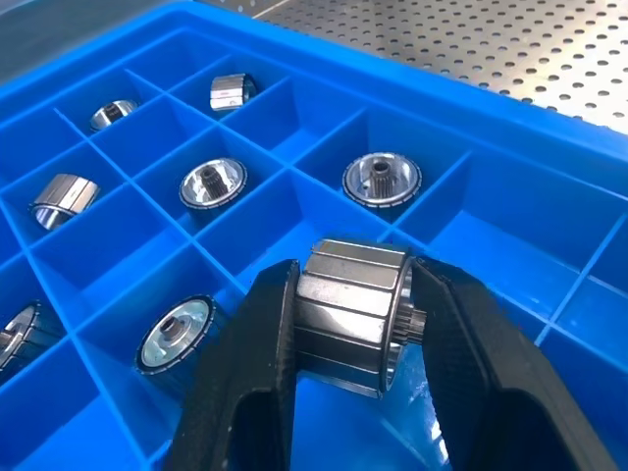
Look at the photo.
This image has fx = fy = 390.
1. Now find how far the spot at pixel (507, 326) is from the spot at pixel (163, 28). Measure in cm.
28.2
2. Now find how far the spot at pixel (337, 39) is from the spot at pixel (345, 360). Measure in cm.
30.0
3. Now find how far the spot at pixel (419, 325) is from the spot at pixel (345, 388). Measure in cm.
2.1
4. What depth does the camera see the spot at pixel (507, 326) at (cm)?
6.5
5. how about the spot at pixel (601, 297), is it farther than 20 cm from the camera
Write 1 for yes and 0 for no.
0
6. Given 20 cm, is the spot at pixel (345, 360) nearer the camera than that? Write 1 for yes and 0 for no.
1
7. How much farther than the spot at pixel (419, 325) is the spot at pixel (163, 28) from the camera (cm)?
17.2
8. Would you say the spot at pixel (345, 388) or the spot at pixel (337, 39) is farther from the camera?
spot at pixel (337, 39)
